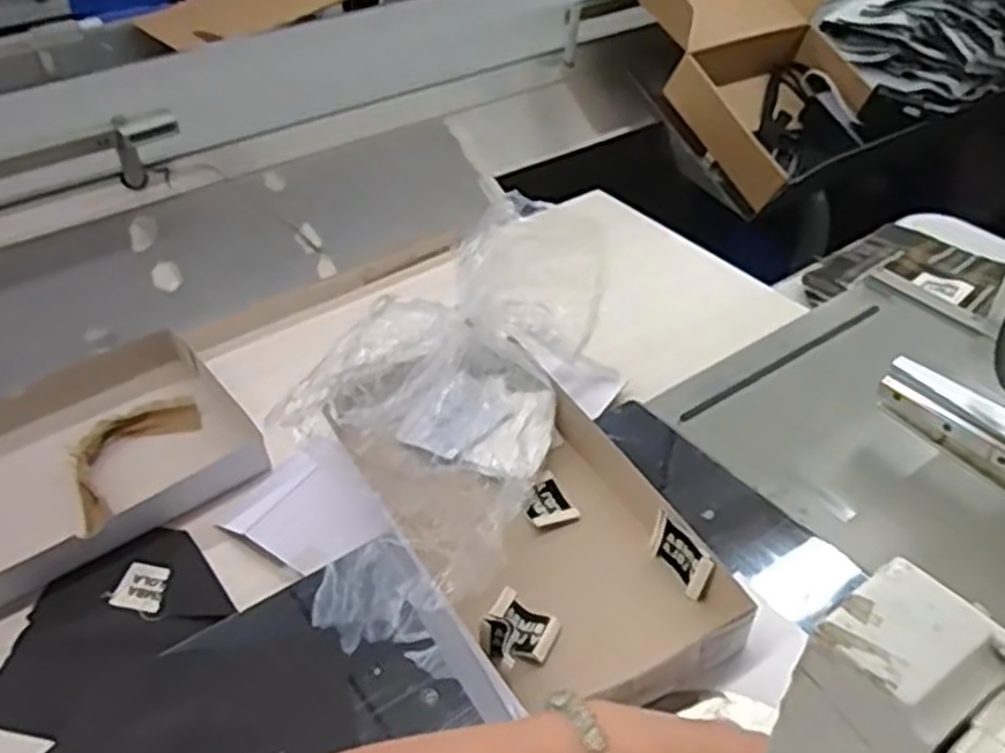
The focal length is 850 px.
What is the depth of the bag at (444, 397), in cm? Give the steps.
Opposite edges: (601, 240), (369, 485)
Physical size ≈ 25.0 cm
Apparent size = √((601 − 369)² + (485 − 240)²) = 337 px
Distance = focal length × physical size / apparent size = 850 × 25.0 / 337 = 63.1 cm
